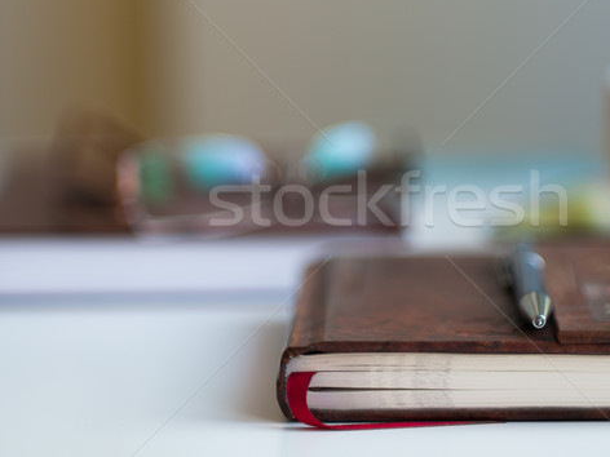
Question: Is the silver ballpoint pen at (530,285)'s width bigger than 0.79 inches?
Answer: no

